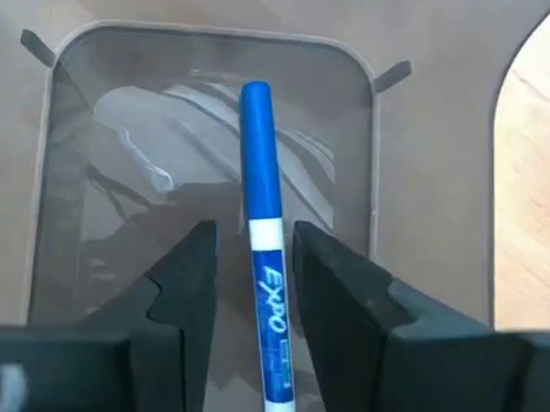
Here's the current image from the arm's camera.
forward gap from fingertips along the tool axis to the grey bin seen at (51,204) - 1.7 inches
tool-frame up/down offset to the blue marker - 0.5 inches up
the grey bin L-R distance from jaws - 2.8 inches left
